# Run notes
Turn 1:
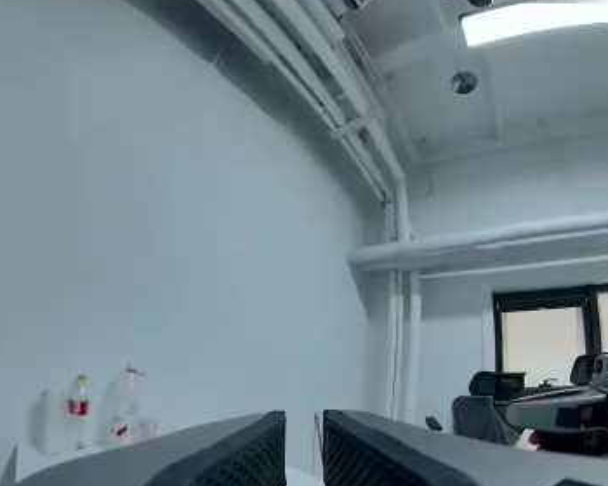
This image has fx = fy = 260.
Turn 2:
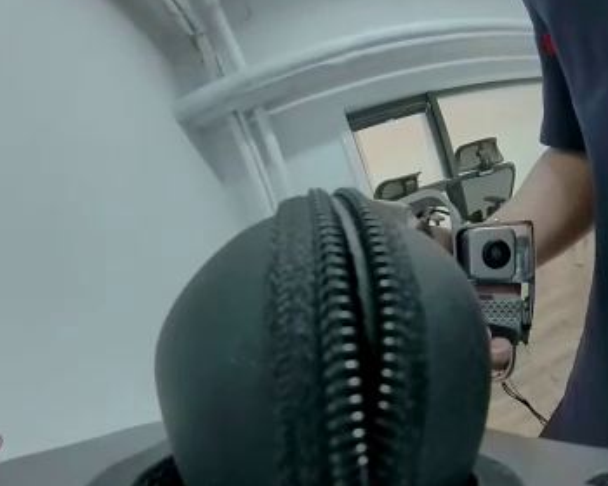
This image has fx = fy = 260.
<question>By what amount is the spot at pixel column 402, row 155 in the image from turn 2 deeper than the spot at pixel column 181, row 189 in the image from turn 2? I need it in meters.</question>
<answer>1.13</answer>
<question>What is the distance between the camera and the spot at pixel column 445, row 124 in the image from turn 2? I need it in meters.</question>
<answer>2.38</answer>
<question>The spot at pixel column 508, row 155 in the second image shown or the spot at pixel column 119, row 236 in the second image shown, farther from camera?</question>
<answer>spot at pixel column 508, row 155 in the second image shown</answer>
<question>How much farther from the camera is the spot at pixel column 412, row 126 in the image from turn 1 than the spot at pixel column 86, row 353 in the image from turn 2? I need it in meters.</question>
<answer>2.13</answer>
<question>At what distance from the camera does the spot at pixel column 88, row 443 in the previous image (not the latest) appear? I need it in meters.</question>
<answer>0.57</answer>
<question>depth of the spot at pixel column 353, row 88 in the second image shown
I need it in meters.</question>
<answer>2.18</answer>
